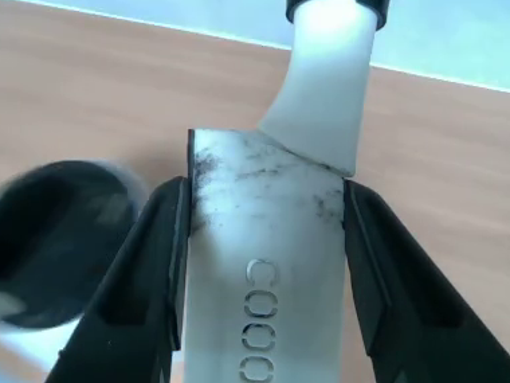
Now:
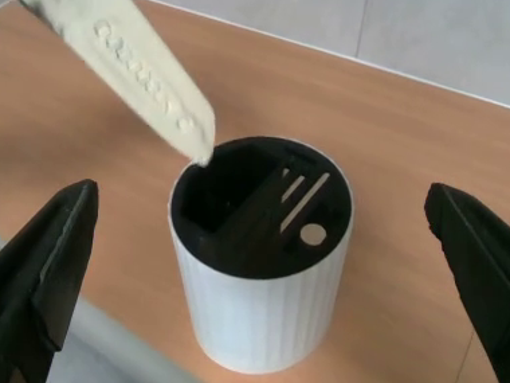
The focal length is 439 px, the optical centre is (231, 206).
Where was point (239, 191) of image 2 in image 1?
[43, 236]
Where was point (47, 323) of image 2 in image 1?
on the gripper
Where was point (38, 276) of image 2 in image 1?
on the gripper
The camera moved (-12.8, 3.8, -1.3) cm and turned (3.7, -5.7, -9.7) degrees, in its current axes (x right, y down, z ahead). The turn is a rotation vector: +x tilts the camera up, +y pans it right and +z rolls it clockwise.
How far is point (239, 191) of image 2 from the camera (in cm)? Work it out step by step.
Match in image 1: (43, 236)
Lens distortion: small
With the camera's turn undone = (43, 236) rotated by (-3.7, 5.7, 9.7) degrees = (87, 235)
Disparity in x = 87 − 239 = -152 px
Pixels from centre = 87 − 231 = -144 px
Depth = (focal length × move right − pixels from centre × move ahead) / disparity = (439 × (-12.8) − (-144) × (-1.3)) / (-152) = (-5619.2 − 187.2) / (-152) = -5806.4 / (-152) = 38.2 cm
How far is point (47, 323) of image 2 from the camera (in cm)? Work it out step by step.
Match in image 1: it moves with the camera, so can't triangulate
Depth ≈ 9.4 cm
